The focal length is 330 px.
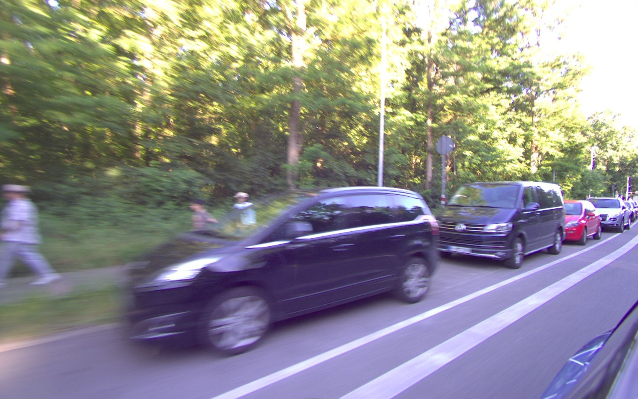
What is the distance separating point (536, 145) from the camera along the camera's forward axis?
3037cm

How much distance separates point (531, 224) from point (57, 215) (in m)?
12.0

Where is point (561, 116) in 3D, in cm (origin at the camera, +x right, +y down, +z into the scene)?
(2219, -687, 2972)

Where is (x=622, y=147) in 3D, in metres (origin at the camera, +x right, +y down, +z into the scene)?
(59.17, -8.84, 63.36)

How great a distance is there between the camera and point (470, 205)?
7888mm

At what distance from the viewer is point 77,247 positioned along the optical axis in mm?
7132

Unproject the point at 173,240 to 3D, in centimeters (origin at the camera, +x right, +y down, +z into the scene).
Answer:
(-159, 49, 371)

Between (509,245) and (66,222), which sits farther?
(66,222)

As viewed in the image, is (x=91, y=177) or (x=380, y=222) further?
(x=91, y=177)

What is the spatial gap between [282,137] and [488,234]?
9496mm

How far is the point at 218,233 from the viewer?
3642mm

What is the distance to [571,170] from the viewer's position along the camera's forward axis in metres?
35.0

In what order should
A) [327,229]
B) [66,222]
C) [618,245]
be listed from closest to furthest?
[327,229] → [66,222] → [618,245]

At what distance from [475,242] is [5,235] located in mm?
8634

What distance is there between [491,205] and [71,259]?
911 centimetres

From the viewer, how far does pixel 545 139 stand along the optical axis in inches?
1144

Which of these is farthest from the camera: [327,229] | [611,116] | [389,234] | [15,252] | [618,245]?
[611,116]

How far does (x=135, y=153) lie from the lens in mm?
33212

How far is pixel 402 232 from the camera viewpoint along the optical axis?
4.58 m

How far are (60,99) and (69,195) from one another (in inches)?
106

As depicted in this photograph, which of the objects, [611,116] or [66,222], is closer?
[66,222]

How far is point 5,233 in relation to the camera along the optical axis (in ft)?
17.1

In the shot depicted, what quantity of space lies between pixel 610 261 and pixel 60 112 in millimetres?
13924
